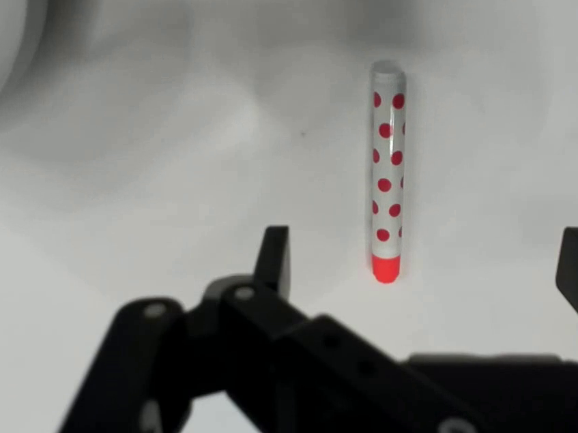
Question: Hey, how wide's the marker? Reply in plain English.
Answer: The breadth of the marker is about 1.9 centimeters.

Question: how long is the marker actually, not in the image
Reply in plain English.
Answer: Measured along its longest side, the marker is about 13.4 centimeters.

